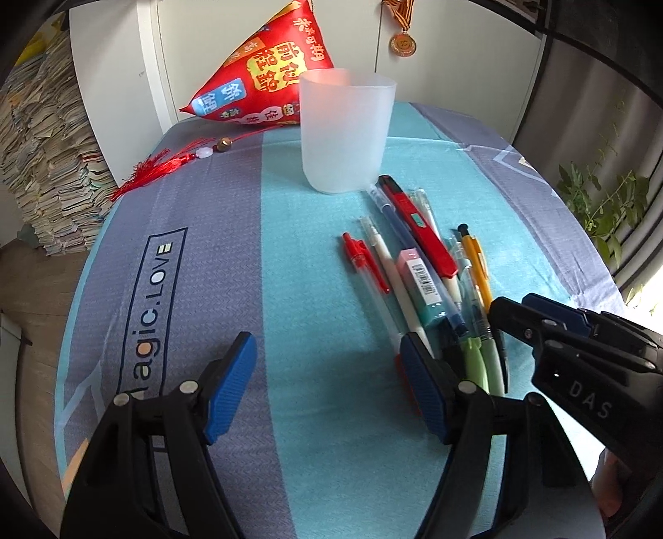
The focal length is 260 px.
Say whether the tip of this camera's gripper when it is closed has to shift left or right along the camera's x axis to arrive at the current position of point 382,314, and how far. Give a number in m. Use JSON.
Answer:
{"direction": "right", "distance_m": 0.029}

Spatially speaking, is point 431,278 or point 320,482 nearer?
point 320,482

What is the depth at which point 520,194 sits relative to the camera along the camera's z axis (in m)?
0.235

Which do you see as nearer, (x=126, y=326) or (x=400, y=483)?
(x=400, y=483)

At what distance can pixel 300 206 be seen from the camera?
19.6cm

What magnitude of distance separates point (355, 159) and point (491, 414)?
18.3 cm

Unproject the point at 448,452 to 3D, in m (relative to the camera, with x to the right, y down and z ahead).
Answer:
(0.061, 0.095, 0.098)

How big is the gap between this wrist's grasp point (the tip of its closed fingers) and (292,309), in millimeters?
30

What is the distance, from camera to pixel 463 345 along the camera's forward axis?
0.124 meters

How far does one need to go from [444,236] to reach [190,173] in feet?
0.818

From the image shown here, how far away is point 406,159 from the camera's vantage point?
248 mm

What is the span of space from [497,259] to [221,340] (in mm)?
206

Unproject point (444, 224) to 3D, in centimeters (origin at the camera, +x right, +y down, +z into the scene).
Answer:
(9.1, -3.8, 19.2)

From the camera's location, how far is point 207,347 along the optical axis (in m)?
0.127

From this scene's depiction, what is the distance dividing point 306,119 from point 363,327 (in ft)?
0.489

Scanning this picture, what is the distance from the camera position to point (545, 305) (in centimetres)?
12.1

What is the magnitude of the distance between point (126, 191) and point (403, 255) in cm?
29.6

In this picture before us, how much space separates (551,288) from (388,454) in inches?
7.36

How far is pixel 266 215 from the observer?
18.8 cm

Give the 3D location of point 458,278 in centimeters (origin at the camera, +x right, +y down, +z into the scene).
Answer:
(8.5, 0.5, 15.9)

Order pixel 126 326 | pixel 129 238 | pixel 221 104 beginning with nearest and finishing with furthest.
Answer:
pixel 126 326
pixel 129 238
pixel 221 104

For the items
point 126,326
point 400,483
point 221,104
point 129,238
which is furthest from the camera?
point 221,104

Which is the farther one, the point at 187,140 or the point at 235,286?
the point at 187,140

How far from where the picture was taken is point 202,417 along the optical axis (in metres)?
0.061

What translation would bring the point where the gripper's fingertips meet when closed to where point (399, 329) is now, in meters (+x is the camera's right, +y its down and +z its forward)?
(0.038, -0.001, 0.009)

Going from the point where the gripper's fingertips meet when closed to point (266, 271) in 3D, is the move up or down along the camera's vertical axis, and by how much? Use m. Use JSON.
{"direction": "up", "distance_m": 0.034}

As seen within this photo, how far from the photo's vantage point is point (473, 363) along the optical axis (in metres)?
0.117
